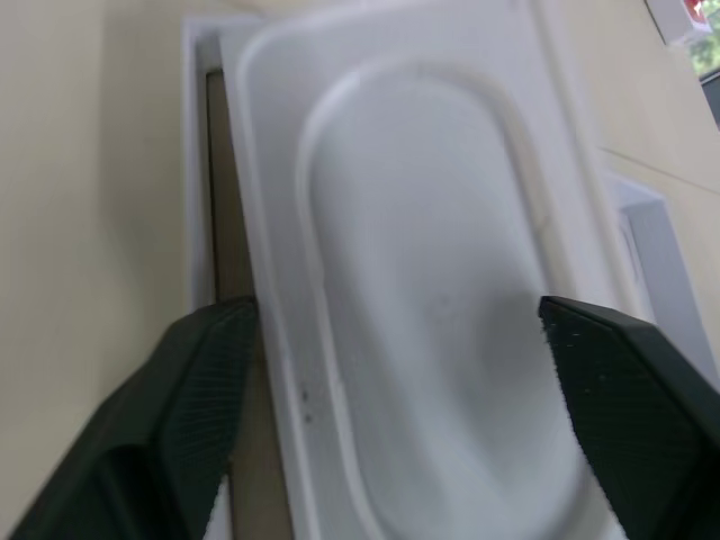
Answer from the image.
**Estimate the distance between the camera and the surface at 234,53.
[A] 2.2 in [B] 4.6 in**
[B] 4.6 in

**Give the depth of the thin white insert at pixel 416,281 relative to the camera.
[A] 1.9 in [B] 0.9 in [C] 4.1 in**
[C] 4.1 in

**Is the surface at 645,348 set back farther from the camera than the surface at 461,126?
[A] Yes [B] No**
[B] No

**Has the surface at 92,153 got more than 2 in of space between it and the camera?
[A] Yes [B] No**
[A] Yes

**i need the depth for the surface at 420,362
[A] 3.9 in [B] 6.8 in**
[A] 3.9 in

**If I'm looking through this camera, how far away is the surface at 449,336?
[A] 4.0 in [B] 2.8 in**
[A] 4.0 in

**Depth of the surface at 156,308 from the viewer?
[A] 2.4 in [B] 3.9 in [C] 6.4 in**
[B] 3.9 in

